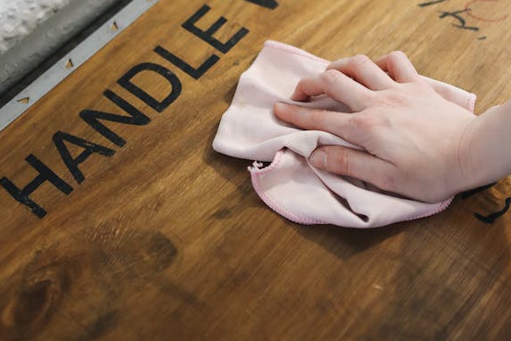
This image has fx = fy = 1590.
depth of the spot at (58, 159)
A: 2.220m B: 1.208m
B: 1.208m
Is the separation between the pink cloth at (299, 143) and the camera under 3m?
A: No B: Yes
B: Yes
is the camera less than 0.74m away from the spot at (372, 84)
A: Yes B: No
B: No
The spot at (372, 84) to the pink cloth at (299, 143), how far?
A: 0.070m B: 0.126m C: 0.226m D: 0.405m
A: 0.070m
